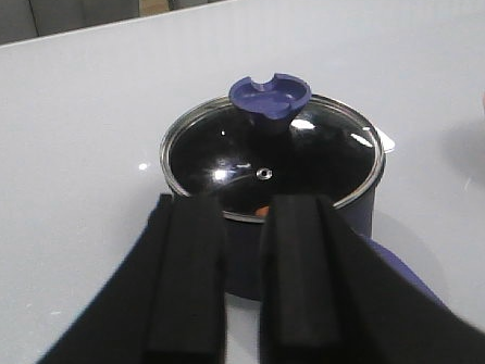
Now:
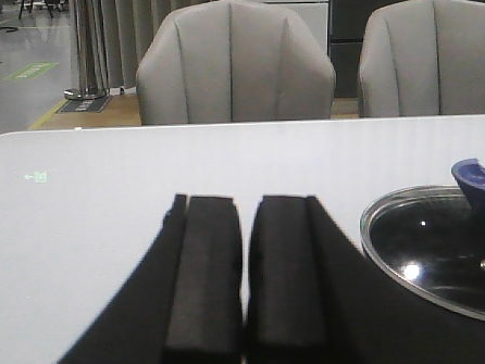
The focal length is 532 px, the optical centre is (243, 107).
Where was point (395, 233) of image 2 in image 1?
[192, 152]
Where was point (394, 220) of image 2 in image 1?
[191, 138]
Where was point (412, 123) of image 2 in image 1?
[213, 9]
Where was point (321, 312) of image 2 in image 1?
on the gripper
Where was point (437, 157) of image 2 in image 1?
[236, 44]
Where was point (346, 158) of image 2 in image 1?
[154, 61]
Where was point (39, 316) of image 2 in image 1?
out of view
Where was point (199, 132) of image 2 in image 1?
out of view
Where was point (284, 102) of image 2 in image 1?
out of view
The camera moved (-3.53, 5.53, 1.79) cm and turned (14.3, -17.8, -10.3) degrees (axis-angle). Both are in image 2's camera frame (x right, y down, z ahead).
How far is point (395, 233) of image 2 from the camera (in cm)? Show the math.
Match in image 1: (192, 152)
Lens distortion: small
Without the rotation = (192, 152) rotated by (-14.3, 17.8, 10.3) degrees = (340, 299)
Disparity in y = 299 − 233 = 66 px
Pixels from centre = 299 − 107 = 192 px
Depth = (focal length × move down − pixels from centre × move ahead) / disparity = (532 × 5.53 − 192 × 1.79) / 66 = (2941.96 − 343.68) / 66 = 2598.28 / 66 = 39.4 cm
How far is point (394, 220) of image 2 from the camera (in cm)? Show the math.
Match in image 1: (191, 138)
Lens distortion: small
Without the rotation = (191, 138) rotated by (-14.3, 17.8, 10.3) degrees = (342, 283)
Disparity in y = 283 − 220 = 63 px
Pixels from centre = 283 − 107 = 176 px
Depth = (focal length × move down − pixels from centre × move ahead) / disparity = (532 × 5.53 − 176 × 1.79) / 63 = (2941.96 − 315.04) / 63 = 2626.92 / 63 = 41.7 cm
